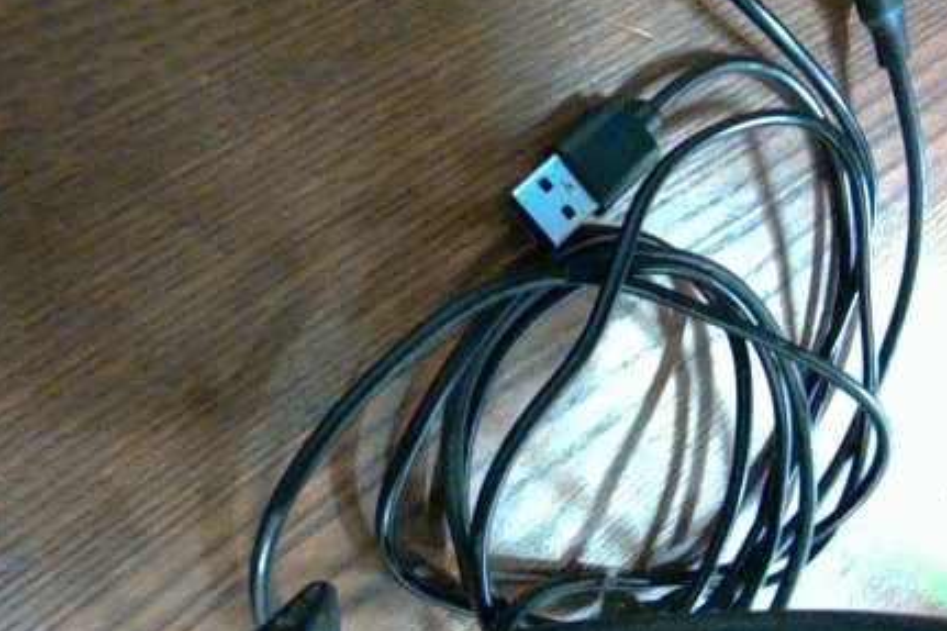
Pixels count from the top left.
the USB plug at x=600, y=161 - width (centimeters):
1.5
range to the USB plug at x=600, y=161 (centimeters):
13.0
